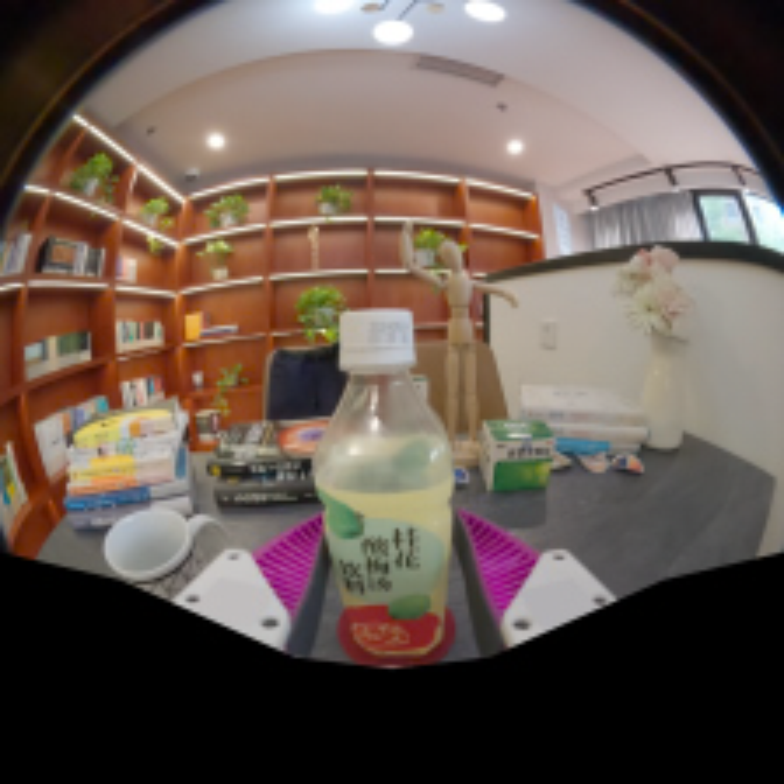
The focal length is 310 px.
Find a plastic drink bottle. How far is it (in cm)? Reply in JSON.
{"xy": [386, 481], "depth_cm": 9.9}
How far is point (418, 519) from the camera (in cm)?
10.2
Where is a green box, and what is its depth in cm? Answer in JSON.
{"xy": [512, 456], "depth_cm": 34.3}
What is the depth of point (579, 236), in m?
2.330
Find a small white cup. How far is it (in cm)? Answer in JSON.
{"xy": [166, 544], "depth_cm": 15.4}
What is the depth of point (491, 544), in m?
0.108
